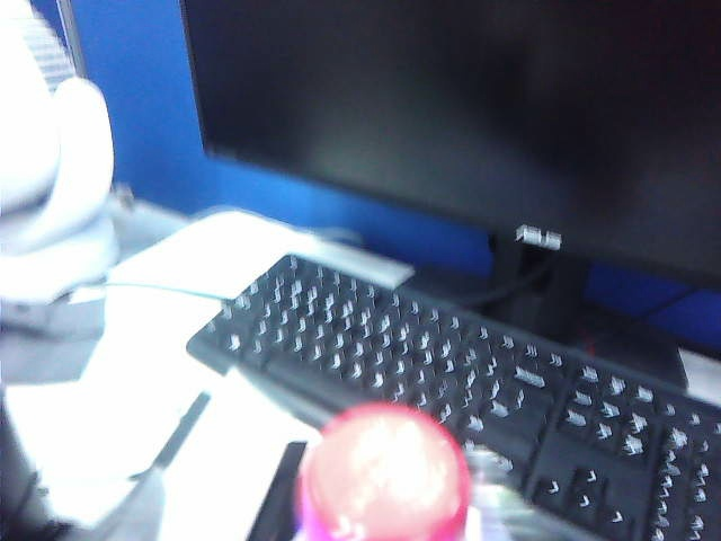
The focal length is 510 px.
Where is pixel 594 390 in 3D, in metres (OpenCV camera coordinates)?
(0.169, 0.090, 0.382)

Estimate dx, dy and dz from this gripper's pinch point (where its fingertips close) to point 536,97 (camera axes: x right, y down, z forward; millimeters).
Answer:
(111, -141, 215)

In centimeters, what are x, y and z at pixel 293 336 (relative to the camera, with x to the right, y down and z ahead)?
(-6.2, 5.7, 43.2)

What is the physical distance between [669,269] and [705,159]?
7.4 centimetres

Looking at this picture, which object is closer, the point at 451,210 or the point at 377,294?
the point at 451,210

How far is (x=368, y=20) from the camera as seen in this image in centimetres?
33.7

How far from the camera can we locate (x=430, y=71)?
0.33m

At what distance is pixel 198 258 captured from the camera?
569 mm

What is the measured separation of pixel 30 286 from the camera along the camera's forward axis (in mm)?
516

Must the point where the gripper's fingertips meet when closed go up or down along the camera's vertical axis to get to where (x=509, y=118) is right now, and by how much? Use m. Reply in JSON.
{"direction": "up", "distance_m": 0.132}

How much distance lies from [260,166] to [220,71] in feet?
0.27

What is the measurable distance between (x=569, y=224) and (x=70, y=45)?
699 millimetres

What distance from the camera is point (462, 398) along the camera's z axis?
379 millimetres

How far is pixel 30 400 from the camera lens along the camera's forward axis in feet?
1.28

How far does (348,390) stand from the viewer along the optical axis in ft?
1.27

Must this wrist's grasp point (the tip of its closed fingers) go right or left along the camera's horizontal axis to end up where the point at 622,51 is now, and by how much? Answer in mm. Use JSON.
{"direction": "right", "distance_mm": 147}

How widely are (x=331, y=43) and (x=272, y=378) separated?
25.1cm

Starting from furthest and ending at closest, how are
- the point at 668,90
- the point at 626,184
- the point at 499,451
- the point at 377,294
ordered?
the point at 377,294
the point at 499,451
the point at 626,184
the point at 668,90

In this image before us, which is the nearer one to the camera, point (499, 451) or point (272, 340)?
point (499, 451)

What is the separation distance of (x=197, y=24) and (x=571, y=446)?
1.376ft

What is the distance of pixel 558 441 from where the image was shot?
35.2 centimetres

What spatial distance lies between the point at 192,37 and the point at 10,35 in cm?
19.7

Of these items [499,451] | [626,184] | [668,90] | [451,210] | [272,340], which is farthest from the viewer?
[272,340]

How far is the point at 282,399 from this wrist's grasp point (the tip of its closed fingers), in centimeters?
30.7

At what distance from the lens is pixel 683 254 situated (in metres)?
0.32

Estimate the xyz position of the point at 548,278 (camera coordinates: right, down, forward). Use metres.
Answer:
(0.145, 0.008, 0.412)

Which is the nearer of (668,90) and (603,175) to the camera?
(668,90)
